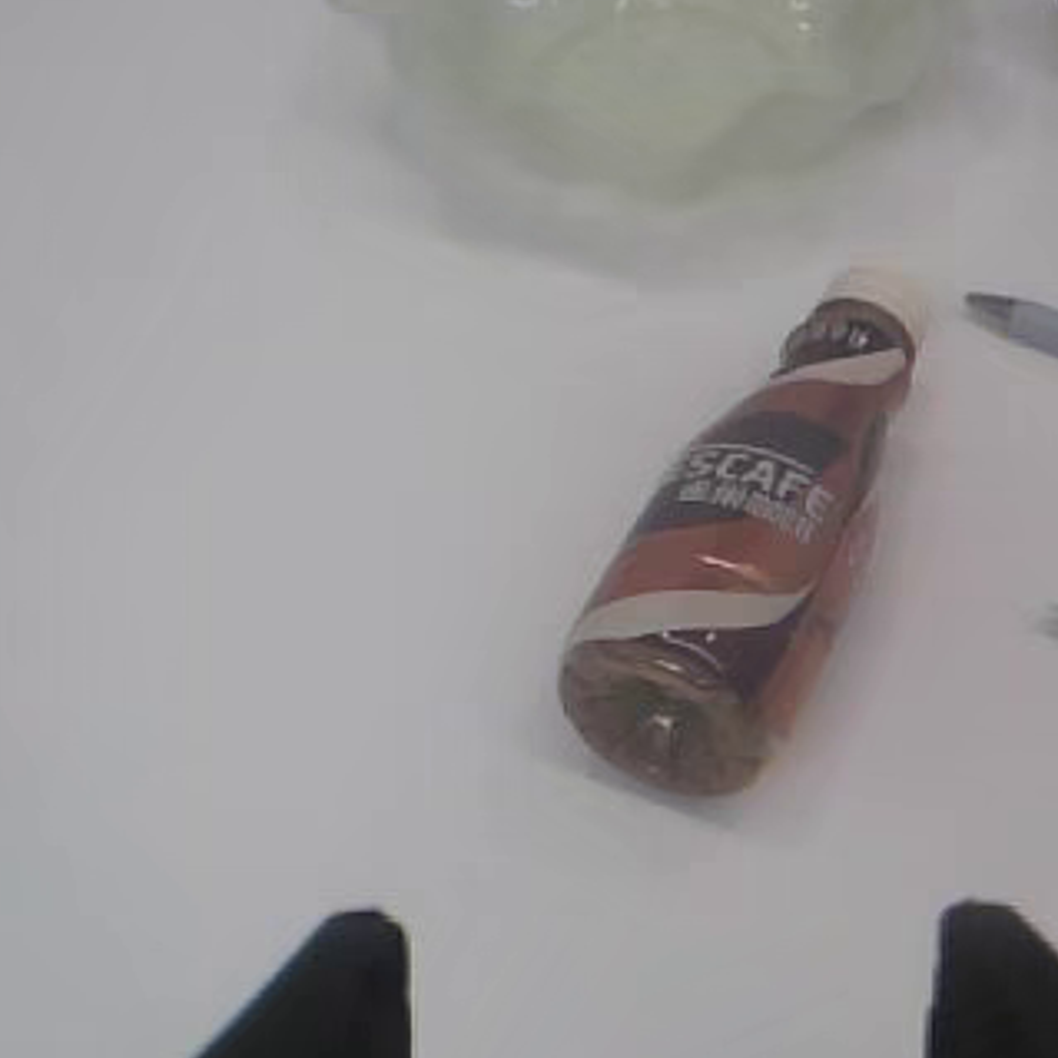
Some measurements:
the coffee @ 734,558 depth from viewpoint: 38 centimeters
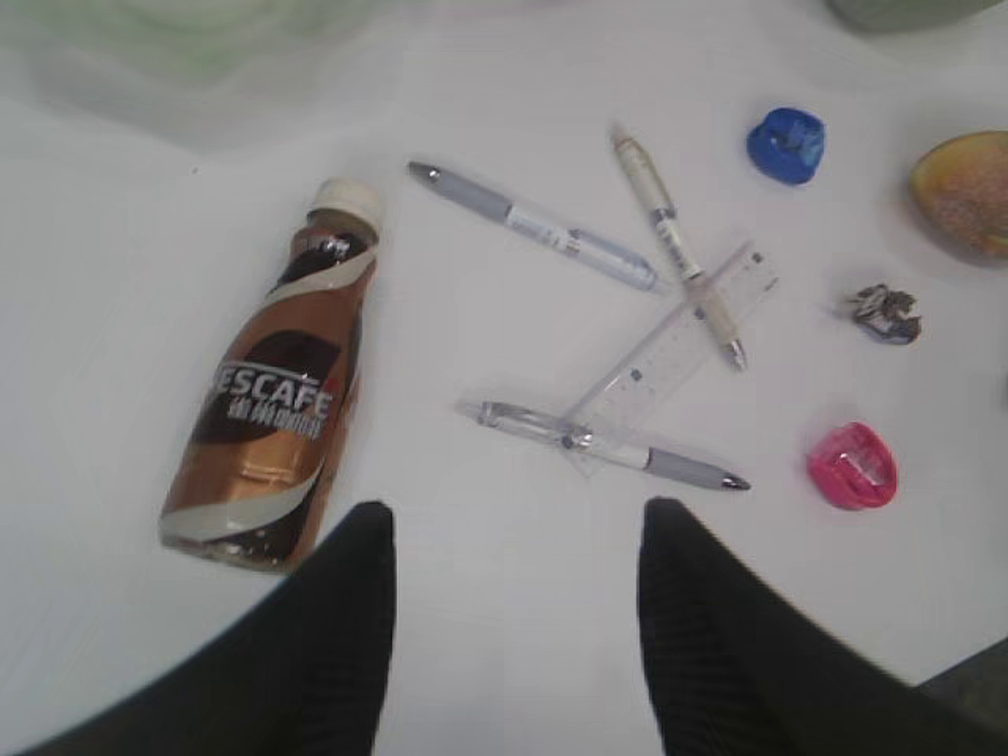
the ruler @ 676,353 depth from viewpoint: 39 centimeters
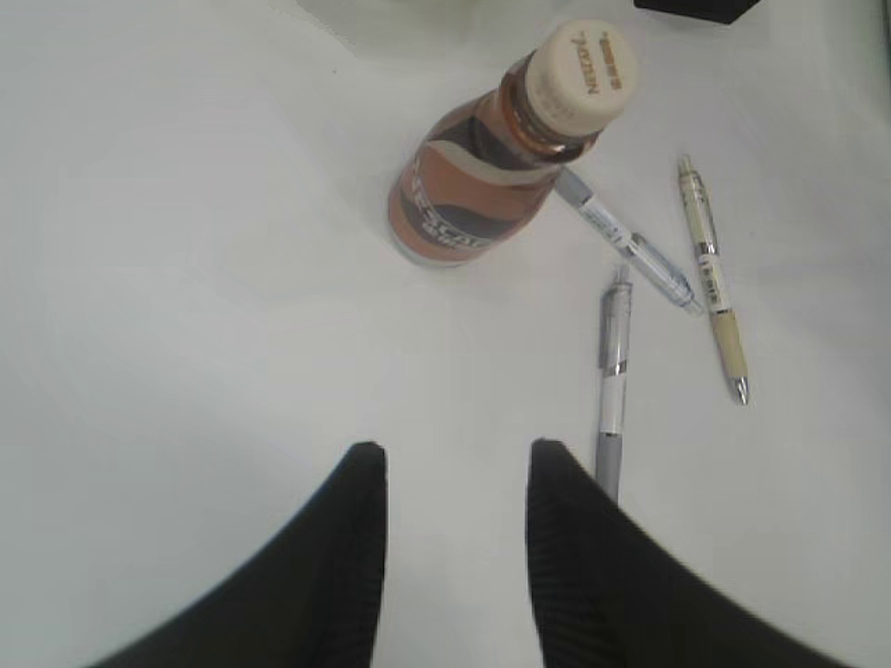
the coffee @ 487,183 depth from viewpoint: 26 centimeters
